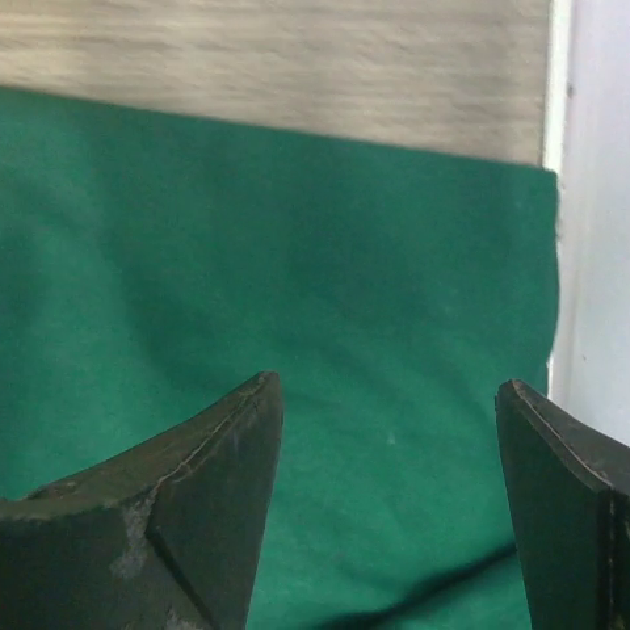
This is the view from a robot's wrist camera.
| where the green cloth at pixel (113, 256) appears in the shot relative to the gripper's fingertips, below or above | above |
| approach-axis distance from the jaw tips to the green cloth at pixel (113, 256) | 2.9cm |
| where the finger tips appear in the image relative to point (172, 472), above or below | above |
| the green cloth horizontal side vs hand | left |
